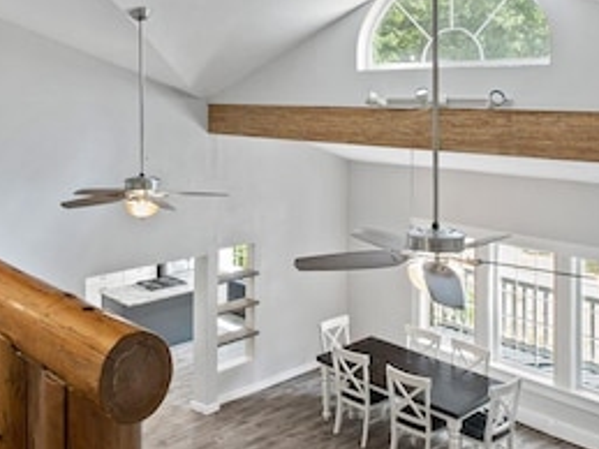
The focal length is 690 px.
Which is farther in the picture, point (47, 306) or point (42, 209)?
point (42, 209)

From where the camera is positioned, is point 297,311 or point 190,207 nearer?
point 190,207

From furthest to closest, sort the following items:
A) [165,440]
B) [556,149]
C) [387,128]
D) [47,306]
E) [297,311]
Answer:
[297,311] > [165,440] > [387,128] > [556,149] > [47,306]

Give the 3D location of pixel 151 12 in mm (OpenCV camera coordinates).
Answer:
(-1097, -1565, 4861)

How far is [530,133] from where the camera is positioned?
4737mm

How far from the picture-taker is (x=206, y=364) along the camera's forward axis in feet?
25.0

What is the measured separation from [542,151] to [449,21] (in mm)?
1556

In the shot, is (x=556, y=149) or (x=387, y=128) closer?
(x=556, y=149)

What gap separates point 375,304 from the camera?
28.4 ft

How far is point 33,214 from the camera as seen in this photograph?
19.2ft

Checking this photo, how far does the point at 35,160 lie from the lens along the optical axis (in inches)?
227

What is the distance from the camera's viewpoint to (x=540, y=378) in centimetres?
742

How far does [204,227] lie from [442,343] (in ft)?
9.61

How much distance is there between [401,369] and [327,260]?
11.1 ft

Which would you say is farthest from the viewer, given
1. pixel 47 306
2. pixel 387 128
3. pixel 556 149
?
pixel 387 128

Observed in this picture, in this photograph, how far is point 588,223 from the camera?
6.74m

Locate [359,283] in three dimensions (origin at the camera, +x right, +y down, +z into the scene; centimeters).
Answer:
(70, 67, 874)

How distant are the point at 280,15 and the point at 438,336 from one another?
4.17 m

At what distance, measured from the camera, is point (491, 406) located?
653cm

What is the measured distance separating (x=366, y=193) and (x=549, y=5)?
3.94 metres

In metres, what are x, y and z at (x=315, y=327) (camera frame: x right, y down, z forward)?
(0.16, 1.19, 8.71)

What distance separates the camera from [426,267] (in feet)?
13.7

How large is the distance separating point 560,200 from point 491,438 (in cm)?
226
